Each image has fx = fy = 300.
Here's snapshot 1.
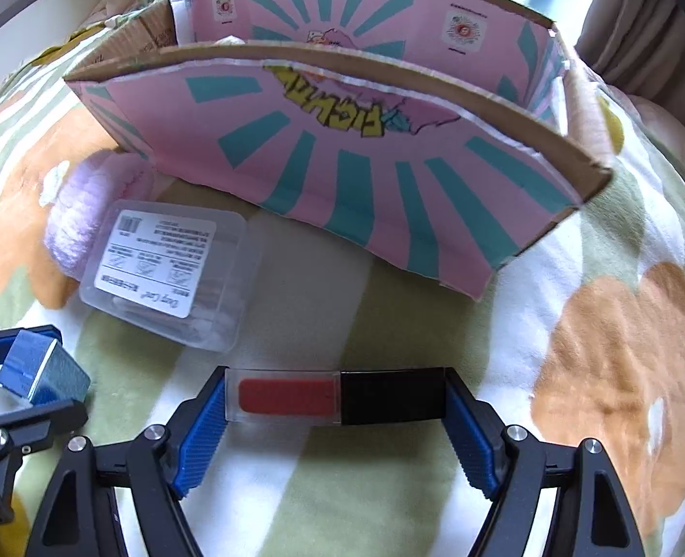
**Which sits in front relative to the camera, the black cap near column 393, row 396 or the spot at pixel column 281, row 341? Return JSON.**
{"value": "black cap near column 393, row 396"}

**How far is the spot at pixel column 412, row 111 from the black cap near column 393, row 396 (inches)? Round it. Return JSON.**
{"value_in": 4}

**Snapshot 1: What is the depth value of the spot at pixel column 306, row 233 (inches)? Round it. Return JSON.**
{"value_in": 6}

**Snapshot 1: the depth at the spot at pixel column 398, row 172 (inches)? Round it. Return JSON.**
{"value_in": 4}

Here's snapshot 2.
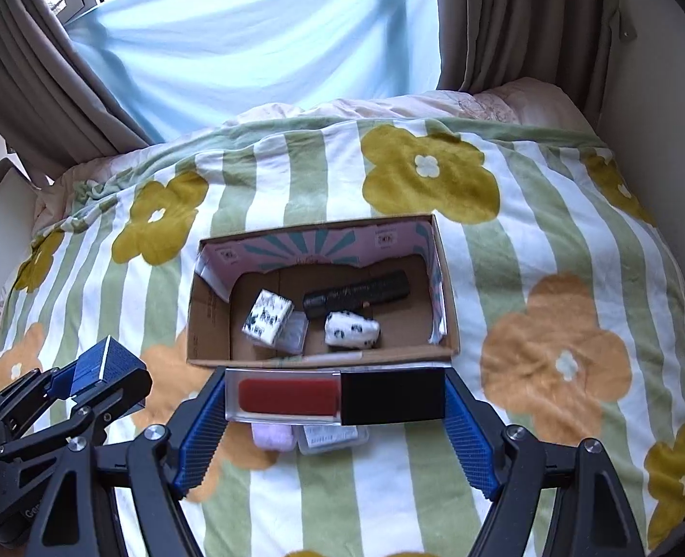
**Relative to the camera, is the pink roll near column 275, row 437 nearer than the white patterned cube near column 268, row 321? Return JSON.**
{"value": true}

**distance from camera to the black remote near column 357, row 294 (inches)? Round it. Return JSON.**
{"value_in": 16}

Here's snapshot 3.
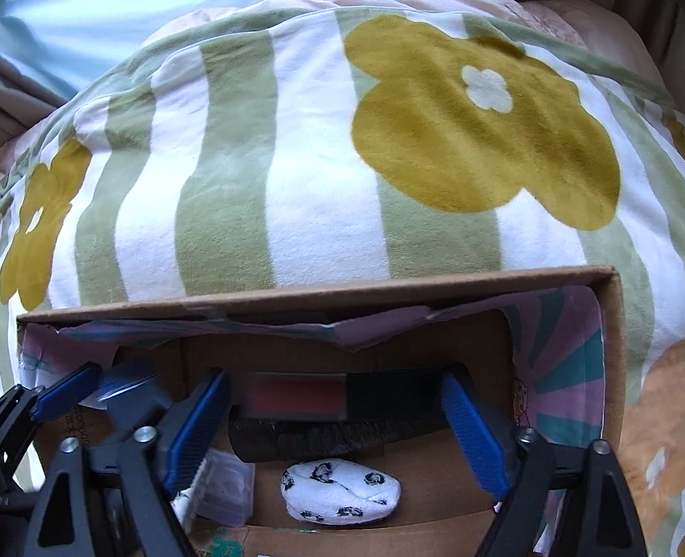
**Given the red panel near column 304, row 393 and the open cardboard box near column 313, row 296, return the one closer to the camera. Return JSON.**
{"value": "open cardboard box"}

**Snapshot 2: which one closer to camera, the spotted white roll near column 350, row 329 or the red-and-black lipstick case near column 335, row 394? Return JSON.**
{"value": "red-and-black lipstick case"}

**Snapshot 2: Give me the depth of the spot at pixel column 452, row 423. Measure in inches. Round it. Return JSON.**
{"value_in": 4}

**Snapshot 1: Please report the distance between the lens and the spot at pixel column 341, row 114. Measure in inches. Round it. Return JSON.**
{"value_in": 3}

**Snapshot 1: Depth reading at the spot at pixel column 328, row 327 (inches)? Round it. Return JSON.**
{"value_in": 5}

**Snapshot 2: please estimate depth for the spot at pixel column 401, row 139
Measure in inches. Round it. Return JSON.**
{"value_in": 21}

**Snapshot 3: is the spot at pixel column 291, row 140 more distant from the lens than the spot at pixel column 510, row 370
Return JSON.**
{"value": true}

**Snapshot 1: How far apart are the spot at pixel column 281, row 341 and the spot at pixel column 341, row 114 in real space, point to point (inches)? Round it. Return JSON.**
{"value_in": 4}

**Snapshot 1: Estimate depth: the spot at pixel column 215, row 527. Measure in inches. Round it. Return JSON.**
{"value_in": 3}

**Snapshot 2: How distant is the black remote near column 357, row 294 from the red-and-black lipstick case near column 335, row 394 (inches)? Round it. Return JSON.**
{"value_in": 12}

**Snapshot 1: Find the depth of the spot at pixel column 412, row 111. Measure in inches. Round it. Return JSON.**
{"value_in": 3}

